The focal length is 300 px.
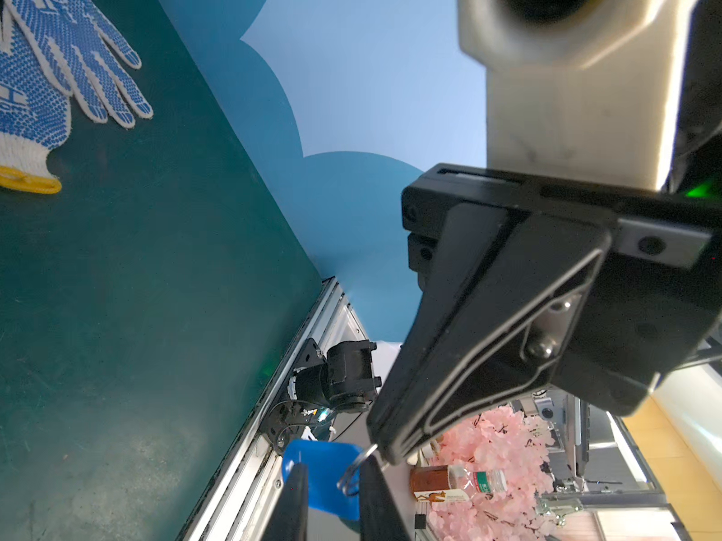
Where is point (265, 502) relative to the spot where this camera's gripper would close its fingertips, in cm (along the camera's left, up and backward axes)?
(11.0, -21.1, -25.8)

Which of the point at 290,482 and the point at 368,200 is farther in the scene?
the point at 368,200

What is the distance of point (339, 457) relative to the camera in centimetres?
10.3

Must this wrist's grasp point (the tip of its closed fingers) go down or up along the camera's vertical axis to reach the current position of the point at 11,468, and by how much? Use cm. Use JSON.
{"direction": "down", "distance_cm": 7.1}

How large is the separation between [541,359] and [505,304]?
3.3 cm

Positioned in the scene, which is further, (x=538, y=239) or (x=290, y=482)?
(x=538, y=239)

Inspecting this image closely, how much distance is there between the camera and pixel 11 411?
0.627 feet

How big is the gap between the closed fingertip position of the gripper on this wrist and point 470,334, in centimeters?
5.9

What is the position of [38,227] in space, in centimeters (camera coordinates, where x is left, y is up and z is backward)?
(29.1, 3.7, -24.9)

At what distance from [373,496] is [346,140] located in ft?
1.995

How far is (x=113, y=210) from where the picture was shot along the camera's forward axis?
12.48 inches

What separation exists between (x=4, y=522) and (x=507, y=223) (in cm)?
34.4

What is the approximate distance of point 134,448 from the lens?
25.0 centimetres

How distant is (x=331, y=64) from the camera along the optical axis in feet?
1.842

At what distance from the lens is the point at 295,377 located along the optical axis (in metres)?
0.458

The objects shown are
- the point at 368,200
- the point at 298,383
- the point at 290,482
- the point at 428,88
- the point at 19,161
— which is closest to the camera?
the point at 290,482

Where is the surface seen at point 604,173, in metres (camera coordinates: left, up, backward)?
(-0.073, 0.027, -0.104)

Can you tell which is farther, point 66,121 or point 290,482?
point 66,121

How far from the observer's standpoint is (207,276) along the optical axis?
1.304 feet

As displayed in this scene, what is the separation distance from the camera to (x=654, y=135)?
8.9 centimetres

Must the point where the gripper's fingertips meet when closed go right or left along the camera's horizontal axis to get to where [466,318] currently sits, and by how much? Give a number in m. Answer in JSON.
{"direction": "right", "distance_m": 0.040}

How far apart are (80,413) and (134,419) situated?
45 mm

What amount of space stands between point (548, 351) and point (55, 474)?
33.5 centimetres

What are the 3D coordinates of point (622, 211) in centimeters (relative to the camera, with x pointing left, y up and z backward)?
(-7.8, 1.6, -10.2)

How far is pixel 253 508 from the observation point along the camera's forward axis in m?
0.329

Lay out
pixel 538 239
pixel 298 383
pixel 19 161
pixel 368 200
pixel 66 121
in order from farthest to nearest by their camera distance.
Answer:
pixel 368 200 > pixel 298 383 > pixel 66 121 > pixel 19 161 > pixel 538 239

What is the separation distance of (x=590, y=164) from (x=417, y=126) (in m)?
0.522
